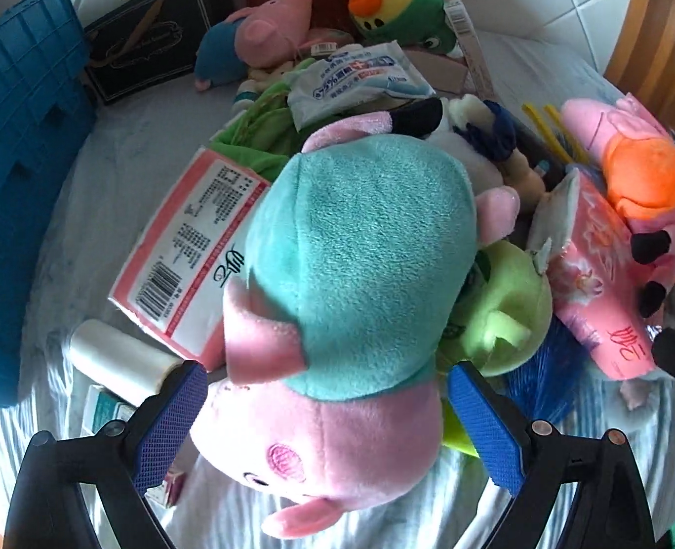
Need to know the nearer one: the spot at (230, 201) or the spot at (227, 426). spot at (227, 426)
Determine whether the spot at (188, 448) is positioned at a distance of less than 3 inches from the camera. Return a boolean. False
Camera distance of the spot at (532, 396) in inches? 4.9
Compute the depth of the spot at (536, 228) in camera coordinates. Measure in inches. 6.2
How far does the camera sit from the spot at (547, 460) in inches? 2.0
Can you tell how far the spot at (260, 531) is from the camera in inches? 5.5
